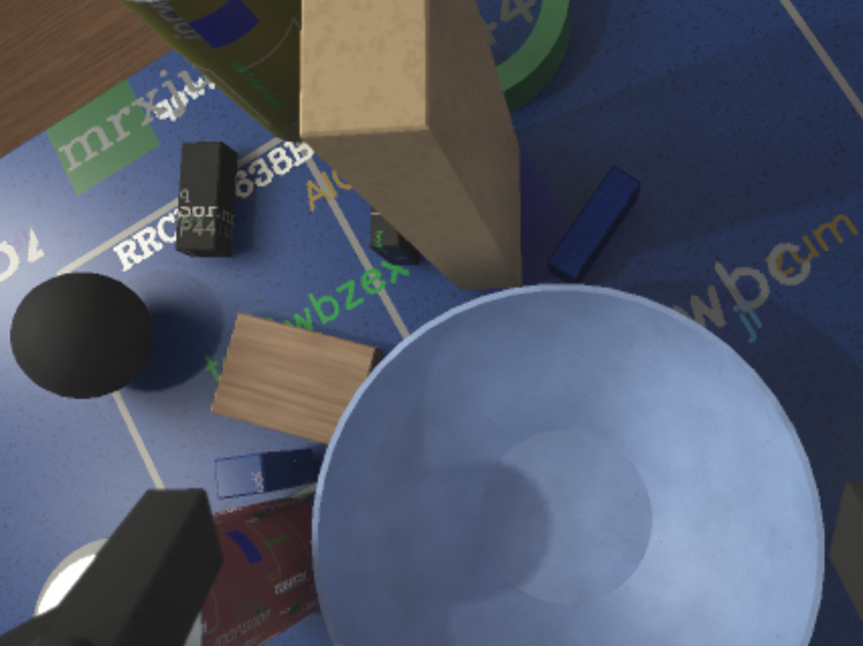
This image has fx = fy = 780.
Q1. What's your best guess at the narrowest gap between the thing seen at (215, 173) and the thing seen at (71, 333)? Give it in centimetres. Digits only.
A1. 2.6

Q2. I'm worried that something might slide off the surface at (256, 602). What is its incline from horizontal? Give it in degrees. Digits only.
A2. 90

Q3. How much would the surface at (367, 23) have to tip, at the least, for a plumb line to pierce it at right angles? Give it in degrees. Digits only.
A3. 0

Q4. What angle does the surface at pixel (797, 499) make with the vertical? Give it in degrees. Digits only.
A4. 19

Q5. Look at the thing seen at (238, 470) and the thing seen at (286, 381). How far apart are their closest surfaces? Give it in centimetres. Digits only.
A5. 0.5

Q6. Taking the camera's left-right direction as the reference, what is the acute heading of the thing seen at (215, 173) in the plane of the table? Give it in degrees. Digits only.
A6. 88

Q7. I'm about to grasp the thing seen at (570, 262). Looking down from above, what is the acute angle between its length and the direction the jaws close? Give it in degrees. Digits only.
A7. 54

